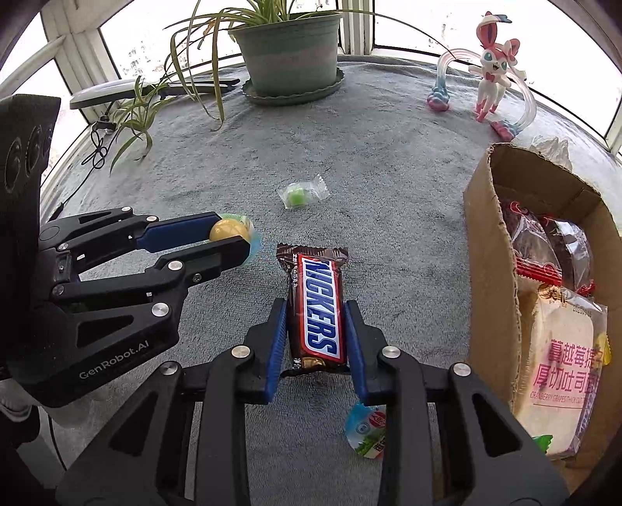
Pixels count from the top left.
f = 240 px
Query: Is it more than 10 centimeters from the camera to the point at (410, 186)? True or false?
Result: true
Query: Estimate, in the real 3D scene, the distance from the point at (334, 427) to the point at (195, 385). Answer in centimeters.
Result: approx. 8.7 centimeters
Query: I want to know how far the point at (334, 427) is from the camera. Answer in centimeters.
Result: approx. 10.7 centimeters
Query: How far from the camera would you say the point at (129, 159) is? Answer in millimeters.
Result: approx. 273 millimeters
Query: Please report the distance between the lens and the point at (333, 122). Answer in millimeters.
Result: approx. 241 millimeters
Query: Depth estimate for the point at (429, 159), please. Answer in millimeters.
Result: approx. 201 millimeters
